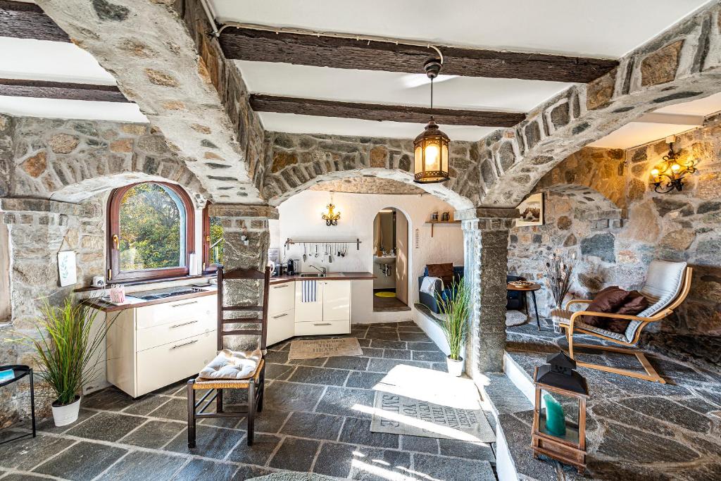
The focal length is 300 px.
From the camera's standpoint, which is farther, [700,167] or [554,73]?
[700,167]

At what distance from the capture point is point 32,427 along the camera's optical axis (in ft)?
7.27

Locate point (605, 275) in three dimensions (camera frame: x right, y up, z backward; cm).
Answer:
(309, -44, -377)

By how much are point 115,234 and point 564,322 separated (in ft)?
15.4

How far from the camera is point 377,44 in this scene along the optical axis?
1356 mm

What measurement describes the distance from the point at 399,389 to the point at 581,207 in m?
3.53

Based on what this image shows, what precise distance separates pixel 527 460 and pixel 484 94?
209 cm

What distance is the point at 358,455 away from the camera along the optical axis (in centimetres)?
202

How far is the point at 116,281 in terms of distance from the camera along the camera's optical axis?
3.07 m

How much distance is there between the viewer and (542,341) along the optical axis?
11.2 ft

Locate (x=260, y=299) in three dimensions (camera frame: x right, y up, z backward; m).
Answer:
(-0.89, -0.52, -2.64)

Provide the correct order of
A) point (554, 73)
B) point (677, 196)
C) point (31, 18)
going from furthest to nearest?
point (677, 196), point (554, 73), point (31, 18)

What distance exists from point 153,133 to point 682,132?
15.9 feet

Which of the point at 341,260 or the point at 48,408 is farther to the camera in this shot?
the point at 341,260

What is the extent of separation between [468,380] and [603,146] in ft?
10.2

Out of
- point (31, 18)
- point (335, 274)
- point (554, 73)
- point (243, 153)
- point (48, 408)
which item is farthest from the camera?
point (335, 274)

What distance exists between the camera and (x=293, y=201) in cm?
464

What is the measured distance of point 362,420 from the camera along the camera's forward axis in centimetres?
239

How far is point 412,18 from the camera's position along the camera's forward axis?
1.23 meters

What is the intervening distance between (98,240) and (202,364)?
160cm

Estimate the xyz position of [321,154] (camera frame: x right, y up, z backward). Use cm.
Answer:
(-34, 74, -257)

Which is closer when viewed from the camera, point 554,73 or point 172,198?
point 554,73

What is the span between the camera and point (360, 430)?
7.42 ft
